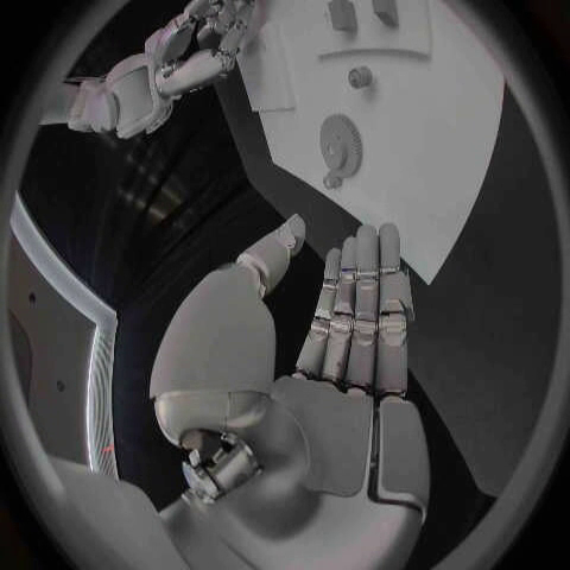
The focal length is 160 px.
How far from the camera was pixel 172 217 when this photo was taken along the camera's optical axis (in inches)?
40.64

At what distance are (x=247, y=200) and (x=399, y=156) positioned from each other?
1.20 metres

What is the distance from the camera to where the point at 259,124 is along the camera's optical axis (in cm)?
31.3

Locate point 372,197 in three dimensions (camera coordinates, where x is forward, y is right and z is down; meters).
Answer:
(0.159, 0.096, -0.081)

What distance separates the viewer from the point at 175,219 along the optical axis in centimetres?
104.7

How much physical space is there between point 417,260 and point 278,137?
30.6cm

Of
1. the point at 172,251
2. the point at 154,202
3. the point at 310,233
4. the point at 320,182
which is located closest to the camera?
the point at 320,182

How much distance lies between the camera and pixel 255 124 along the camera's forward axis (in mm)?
329

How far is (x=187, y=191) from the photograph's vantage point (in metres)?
0.96

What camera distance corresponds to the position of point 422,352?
20.8 centimetres

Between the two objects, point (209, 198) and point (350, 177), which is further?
point (209, 198)

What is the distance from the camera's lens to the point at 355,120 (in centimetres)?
11.7

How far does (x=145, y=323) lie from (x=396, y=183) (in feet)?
5.04

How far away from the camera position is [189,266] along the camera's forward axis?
1.07m

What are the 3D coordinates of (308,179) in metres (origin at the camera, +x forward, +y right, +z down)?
(0.277, 0.039, -0.161)

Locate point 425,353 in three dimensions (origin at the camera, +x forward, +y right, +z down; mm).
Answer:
(200, 227, 87)

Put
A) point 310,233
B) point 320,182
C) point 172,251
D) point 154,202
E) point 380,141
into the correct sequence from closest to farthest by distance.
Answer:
point 380,141
point 320,182
point 310,233
point 154,202
point 172,251

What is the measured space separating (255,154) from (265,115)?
0.22 m

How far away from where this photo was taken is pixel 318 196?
28.2 centimetres

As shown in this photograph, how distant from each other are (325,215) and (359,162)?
15.7 centimetres

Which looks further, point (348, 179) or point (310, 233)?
point (310, 233)

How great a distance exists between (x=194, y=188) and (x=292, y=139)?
1.05 m

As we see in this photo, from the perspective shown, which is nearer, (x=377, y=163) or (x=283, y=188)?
(x=377, y=163)
